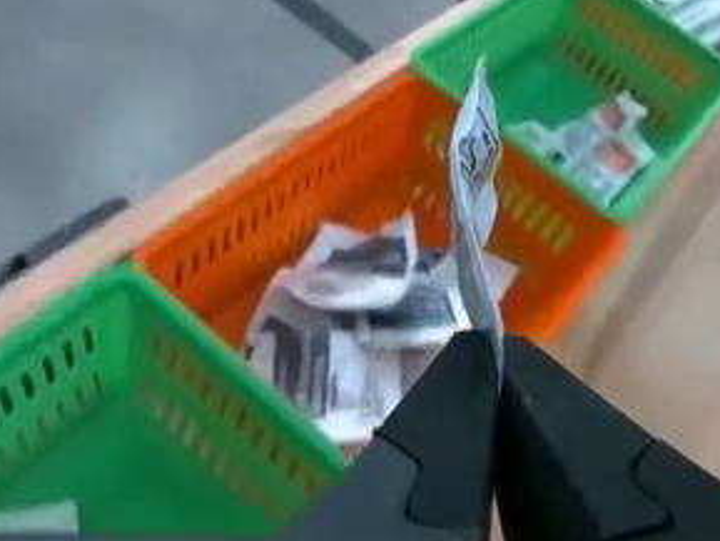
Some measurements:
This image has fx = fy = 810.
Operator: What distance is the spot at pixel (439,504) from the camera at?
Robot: 6.3 cm.
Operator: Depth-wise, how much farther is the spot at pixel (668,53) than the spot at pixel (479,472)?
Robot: 33.3 cm.
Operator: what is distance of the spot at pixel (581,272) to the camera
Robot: 29.6 cm.
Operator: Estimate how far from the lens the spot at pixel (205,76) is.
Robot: 155.3 cm.
